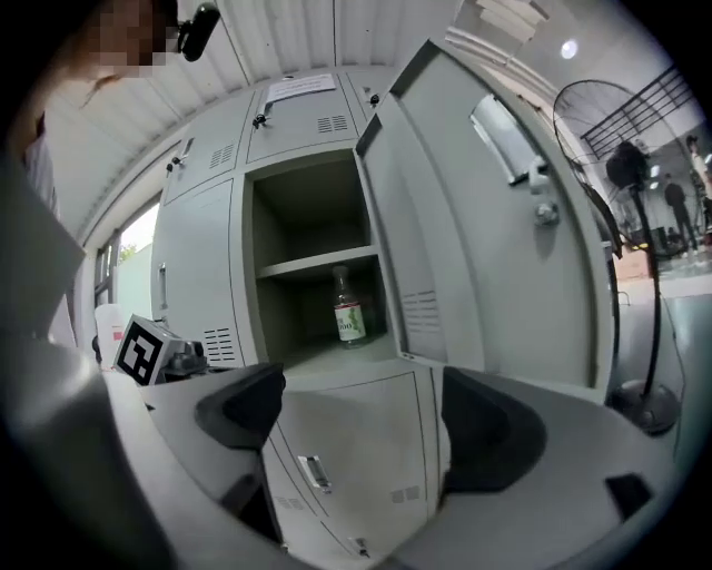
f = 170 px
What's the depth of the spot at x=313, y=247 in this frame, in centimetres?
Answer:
65.9 centimetres.
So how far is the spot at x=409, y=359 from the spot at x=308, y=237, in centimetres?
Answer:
59.6 centimetres.
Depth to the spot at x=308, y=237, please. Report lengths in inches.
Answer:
26.0 inches.
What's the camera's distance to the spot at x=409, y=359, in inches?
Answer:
9.3 inches.
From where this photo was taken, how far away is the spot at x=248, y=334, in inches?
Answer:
10.1 inches.
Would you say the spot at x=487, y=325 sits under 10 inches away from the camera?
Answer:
Yes.
